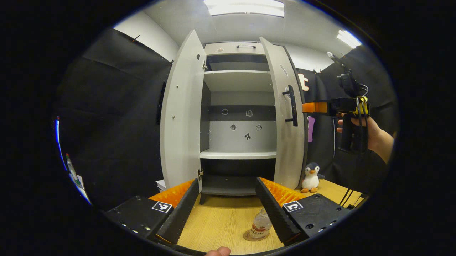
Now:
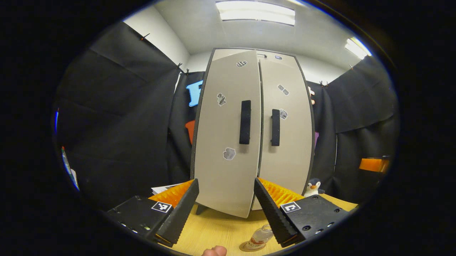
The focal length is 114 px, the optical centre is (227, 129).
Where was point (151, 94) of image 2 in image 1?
[147, 91]
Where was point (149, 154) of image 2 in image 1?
[150, 149]
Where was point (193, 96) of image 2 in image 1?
hidden
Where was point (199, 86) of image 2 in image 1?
hidden
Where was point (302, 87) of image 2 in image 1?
[291, 74]
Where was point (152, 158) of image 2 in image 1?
[154, 154]
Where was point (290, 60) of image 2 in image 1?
[279, 49]
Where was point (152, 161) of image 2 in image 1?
[154, 157]
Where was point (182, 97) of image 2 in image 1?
hidden
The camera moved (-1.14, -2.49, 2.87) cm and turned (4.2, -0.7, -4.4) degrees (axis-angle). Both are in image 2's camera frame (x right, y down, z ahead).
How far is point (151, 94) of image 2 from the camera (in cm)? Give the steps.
Same point in image 1: (147, 91)
Lens distortion: too large to triangulate
Estimated depth ≈ 72.0 cm
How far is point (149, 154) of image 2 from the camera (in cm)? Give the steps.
Same point in image 1: (150, 149)
Lens distortion: too large to triangulate
Estimated depth ≈ 69.2 cm
